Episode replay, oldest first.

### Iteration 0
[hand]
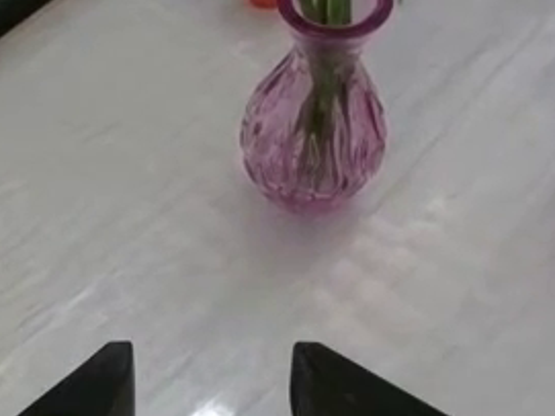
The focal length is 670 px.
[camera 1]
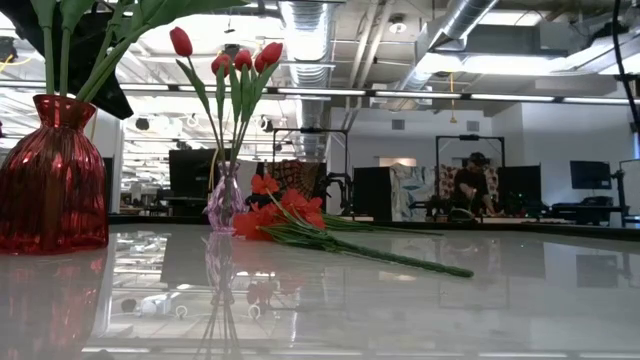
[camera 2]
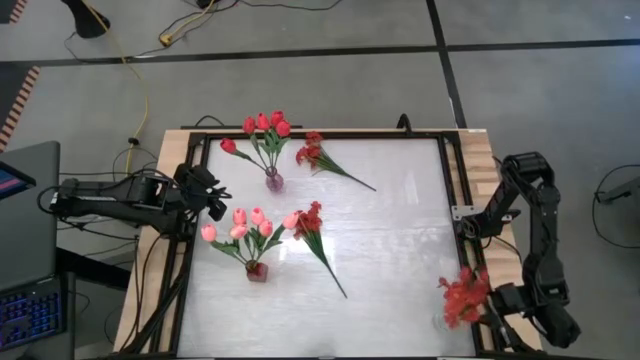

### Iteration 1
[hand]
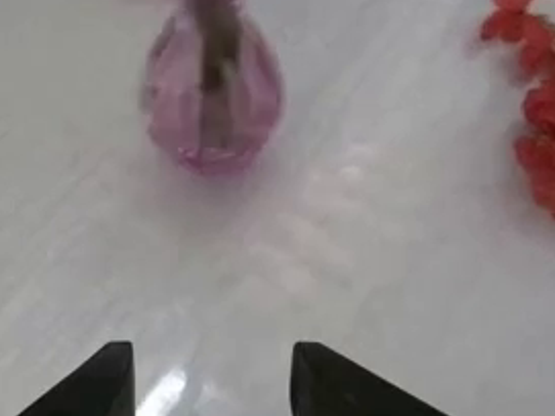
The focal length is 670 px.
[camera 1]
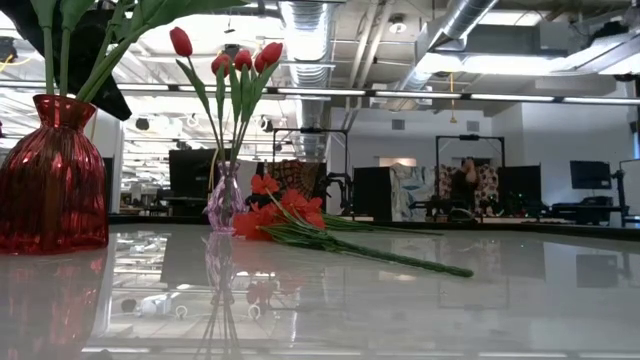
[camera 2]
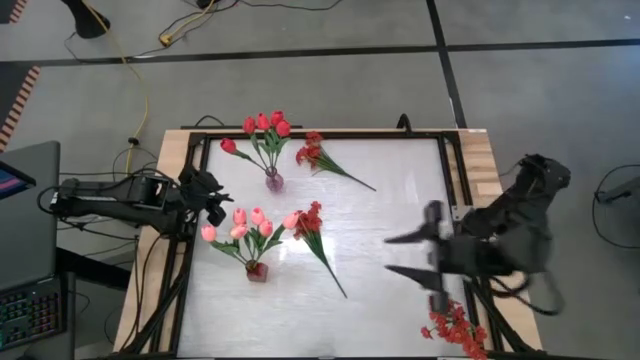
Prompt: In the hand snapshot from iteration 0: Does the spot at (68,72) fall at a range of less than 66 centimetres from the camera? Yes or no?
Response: yes

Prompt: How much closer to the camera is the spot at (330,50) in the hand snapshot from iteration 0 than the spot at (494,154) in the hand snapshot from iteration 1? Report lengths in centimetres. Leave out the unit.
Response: 8.7

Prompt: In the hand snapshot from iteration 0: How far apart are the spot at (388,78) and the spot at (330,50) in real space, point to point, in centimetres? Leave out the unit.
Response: 12.9

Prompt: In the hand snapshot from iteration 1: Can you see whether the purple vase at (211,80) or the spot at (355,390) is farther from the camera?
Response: purple vase at (211,80)

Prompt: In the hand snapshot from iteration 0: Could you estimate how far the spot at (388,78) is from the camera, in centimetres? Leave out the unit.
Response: 35.8

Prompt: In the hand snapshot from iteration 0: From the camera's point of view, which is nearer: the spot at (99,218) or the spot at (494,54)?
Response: spot at (99,218)

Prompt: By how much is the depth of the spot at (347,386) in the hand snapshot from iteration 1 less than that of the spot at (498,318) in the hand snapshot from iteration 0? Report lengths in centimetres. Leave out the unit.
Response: 20.5

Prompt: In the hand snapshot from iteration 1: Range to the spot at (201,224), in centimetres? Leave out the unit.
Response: 29.4

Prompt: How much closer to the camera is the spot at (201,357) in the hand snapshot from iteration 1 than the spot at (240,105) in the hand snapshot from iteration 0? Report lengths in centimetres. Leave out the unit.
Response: 7.9

